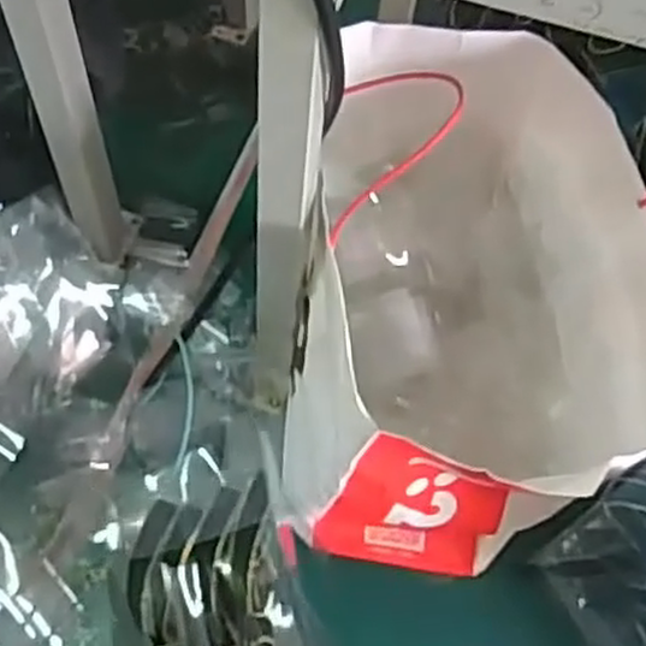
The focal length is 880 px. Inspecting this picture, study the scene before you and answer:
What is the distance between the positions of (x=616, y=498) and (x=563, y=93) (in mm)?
294

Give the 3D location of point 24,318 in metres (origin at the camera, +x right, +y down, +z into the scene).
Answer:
(-0.235, -0.005, 0.693)

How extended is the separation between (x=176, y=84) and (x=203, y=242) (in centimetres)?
20.0

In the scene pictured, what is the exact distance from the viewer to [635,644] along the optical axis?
65.9 centimetres

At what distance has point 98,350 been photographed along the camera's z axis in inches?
28.93

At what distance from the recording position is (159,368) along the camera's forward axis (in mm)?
742

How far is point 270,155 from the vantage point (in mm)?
499

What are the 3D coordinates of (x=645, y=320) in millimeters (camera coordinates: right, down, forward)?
(212, -3, 586)

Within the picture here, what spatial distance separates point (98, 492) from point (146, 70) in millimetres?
446

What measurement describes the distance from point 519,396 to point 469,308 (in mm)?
82

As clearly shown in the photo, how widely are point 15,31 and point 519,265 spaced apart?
1.437 feet

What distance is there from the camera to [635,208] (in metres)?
0.59

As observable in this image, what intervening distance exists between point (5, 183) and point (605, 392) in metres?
0.59

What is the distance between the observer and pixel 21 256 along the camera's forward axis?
0.77 metres

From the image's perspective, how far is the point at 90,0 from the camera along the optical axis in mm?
799

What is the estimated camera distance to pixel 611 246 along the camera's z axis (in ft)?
2.03

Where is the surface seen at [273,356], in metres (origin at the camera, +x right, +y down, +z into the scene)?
(-0.039, 0.025, 0.707)

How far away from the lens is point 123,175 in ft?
3.06
